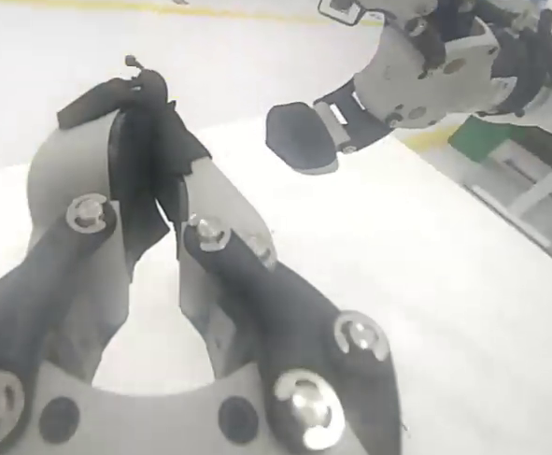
Of the two, point column 423, row 324 and point column 130, row 379, which is closest to the camera? Return JSON.
=> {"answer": "point column 130, row 379"}
For this image, is point column 218, row 147 less than 40 centimetres away from the camera? Return JSON.
=> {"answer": false}
Tell me the distance between the camera and point column 363, row 309. [cm] Return JSON.
=> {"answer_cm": 53.1}
